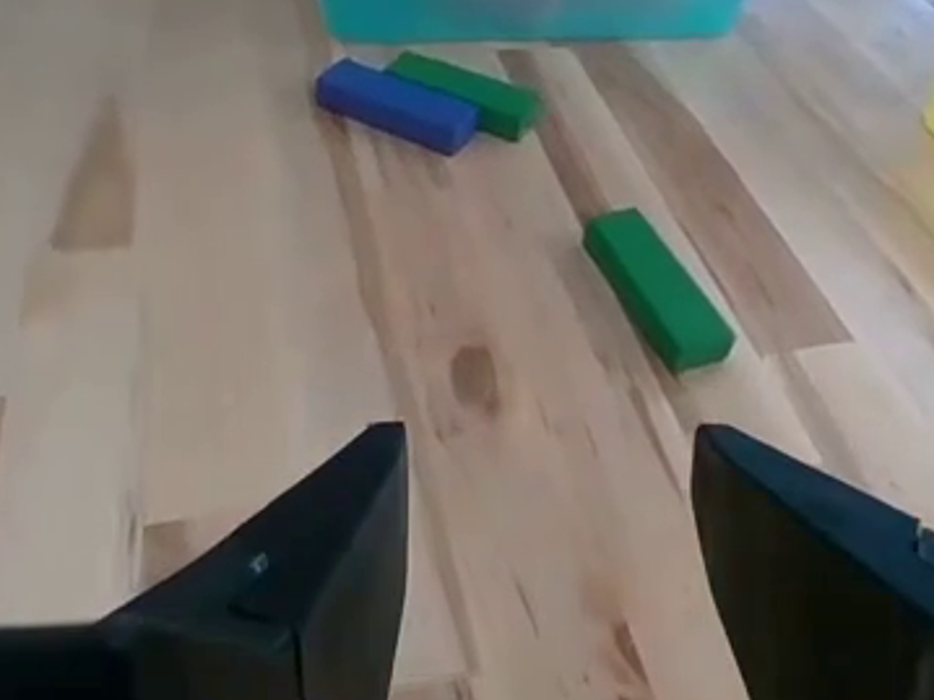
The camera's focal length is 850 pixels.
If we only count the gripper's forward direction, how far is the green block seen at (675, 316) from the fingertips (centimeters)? 19.6cm
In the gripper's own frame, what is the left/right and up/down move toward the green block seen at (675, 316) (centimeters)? right by 5.6cm / down by 5.5cm
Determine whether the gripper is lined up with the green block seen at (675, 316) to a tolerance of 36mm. no
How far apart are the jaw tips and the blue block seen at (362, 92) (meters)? 0.316m
